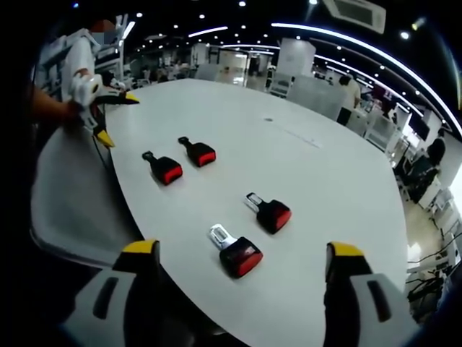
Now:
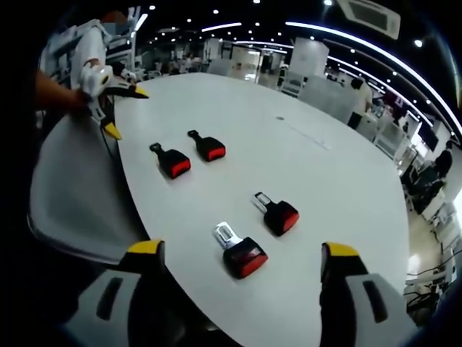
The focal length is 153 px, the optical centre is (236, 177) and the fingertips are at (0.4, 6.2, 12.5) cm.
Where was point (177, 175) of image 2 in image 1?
[170, 181]
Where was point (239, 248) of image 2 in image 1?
[234, 248]
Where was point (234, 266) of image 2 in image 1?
[231, 266]
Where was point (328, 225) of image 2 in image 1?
[322, 222]
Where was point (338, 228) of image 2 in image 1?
[333, 223]
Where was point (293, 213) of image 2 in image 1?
[285, 211]
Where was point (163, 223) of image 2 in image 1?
[158, 228]
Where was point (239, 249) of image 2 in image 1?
[234, 249]
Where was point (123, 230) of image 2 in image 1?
[120, 236]
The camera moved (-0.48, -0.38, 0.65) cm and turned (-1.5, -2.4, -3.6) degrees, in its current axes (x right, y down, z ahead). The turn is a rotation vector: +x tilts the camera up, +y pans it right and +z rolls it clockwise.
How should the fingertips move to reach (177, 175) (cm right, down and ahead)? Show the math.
Match in image 1: (170, 181)
Lens distortion: small
With the camera's turn undone = (170, 181) rotated by (1.5, 2.4, 3.6) degrees = (177, 173)
Parallax in y = 173 - 175 = -2 px, too small to triangulate
Depth ≈ 29.7 cm
Right of the camera ≈ -12.1 cm
Down from the camera ≈ -0.5 cm
From the fingertips = (right, down, depth) - fingertips = (-12.1, -0.5, 29.7) - (0.4, 6.2, 12.5) = (-12.5, -6.7, 17.2) cm
Would closing now pinch that exact spot? no
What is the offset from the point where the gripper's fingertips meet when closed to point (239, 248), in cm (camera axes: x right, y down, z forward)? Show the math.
Match in image 1: (234, 248)
Lens distortion: small
With the camera's turn undone = (234, 248) rotated by (1.5, 2.4, 3.6) degrees = (236, 243)
Parallax in y = 243 - 248 = -5 px, too small to triangulate
Depth ≈ 19.0 cm
Right of the camera ≈ 0.4 cm
Down from the camera ≈ 9.6 cm
From the fingertips = (right, down, depth) - fingertips = (0.4, 9.6, 19.0) - (0.4, 6.2, 12.5) = (0.0, 3.4, 6.5) cm
Would closing now pinch that exact spot? no
